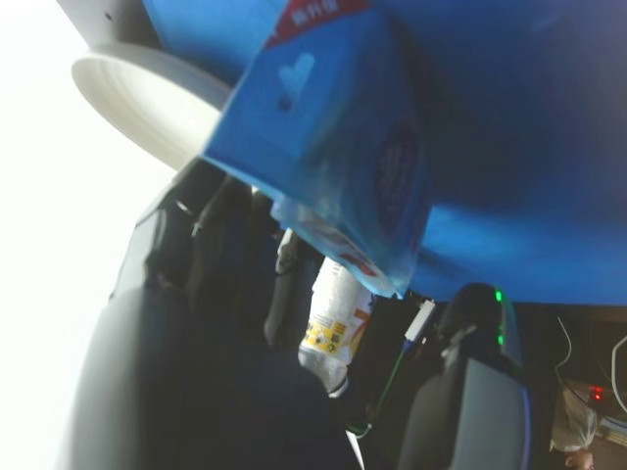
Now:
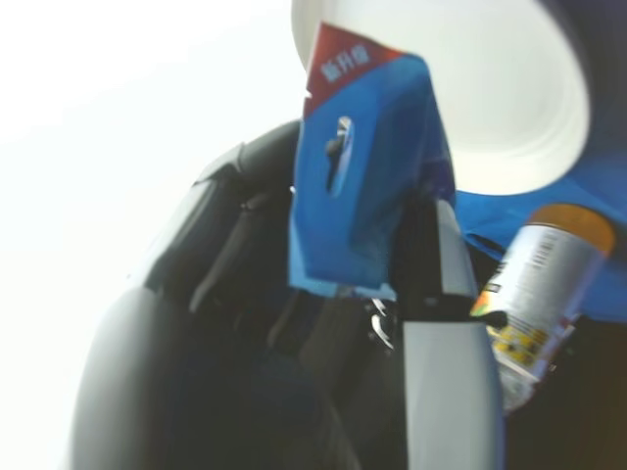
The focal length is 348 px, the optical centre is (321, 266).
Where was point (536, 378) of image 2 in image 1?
[342, 361]
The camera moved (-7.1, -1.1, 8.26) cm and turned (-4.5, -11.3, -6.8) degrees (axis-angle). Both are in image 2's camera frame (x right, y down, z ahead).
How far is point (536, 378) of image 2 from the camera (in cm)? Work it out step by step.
Match in image 1: (342, 361)
Lens distortion: too large to triangulate
Depth ≈ 21.6 cm
